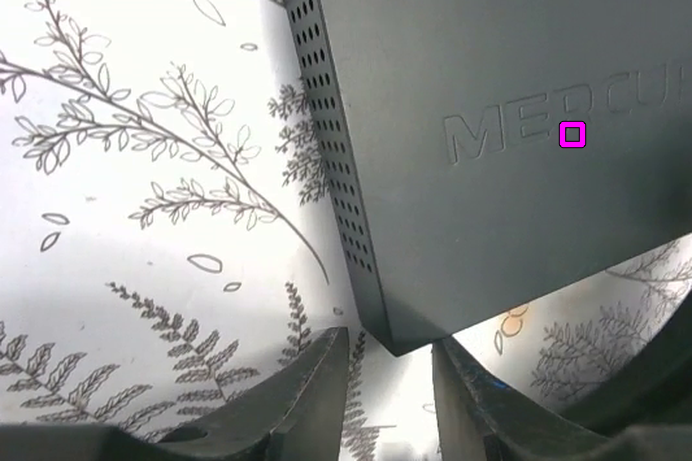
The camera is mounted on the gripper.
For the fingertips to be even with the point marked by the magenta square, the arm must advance 4 cm.
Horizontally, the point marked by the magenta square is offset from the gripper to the right.
